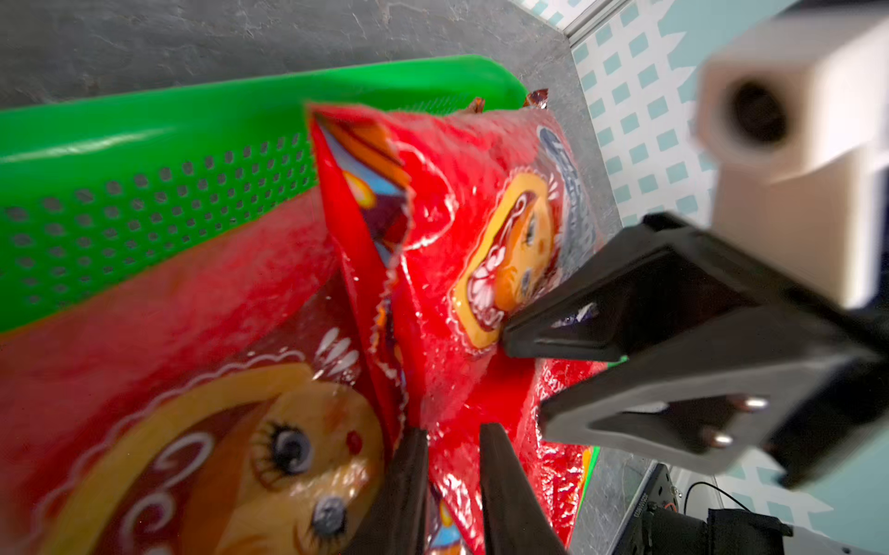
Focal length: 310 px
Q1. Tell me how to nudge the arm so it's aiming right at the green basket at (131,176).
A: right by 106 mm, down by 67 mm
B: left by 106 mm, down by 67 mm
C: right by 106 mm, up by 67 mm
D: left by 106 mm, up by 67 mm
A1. D

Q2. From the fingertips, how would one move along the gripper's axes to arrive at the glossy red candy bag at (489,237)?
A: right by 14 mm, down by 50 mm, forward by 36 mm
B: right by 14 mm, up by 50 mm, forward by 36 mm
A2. B

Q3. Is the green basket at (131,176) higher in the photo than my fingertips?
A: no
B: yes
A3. B

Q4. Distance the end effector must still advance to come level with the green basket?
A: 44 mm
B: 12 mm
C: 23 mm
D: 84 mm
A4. A

